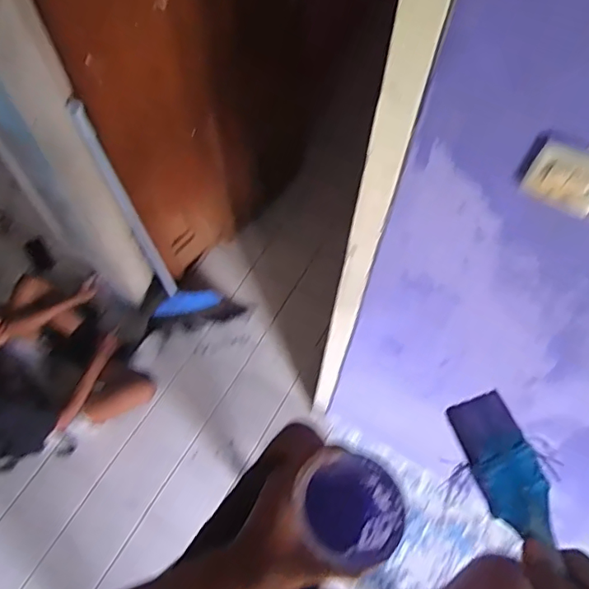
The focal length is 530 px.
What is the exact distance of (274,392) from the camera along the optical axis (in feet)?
6.741

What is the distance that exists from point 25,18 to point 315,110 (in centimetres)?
113.7

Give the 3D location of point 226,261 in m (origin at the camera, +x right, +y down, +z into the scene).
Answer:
(-0.289, -0.137, 2.200)

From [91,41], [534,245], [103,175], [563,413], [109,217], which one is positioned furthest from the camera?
[109,217]

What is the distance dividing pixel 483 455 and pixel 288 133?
5.869 ft

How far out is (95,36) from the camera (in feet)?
3.963

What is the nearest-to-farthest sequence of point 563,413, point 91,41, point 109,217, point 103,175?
point 563,413 < point 91,41 < point 103,175 < point 109,217

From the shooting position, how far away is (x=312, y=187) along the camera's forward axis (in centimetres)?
217.6

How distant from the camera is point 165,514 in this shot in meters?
1.886

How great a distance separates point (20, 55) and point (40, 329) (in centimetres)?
115.5

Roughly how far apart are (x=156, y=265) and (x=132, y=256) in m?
0.099

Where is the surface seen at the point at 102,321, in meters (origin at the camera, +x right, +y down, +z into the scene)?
(-0.786, 0.112, 2.130)

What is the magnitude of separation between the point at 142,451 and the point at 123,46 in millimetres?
1445

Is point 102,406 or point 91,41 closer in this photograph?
point 91,41

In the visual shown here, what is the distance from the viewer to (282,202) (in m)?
2.203

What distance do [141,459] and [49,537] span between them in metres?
0.412

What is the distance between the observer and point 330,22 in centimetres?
178.1

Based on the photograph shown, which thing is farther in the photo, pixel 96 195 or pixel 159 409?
pixel 159 409

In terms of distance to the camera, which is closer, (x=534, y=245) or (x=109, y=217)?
(x=534, y=245)

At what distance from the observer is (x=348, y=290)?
3.553 feet

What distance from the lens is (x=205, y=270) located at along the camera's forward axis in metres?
2.164

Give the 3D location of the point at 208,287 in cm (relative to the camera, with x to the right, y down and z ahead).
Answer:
(-36.3, -2.7, 218.5)

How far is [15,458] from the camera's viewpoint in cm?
188.7
